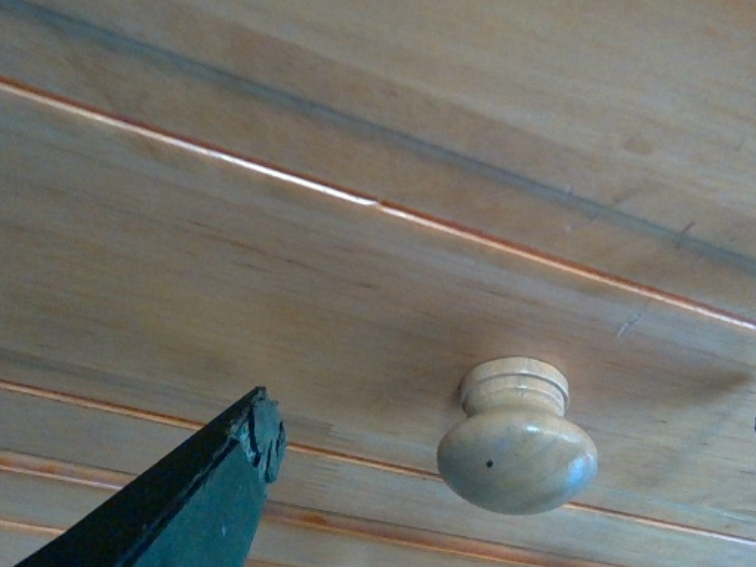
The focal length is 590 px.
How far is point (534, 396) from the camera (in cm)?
9.3
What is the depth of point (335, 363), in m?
0.101
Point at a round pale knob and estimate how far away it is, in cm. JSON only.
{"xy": [518, 438], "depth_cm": 8.6}
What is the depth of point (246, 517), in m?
0.088
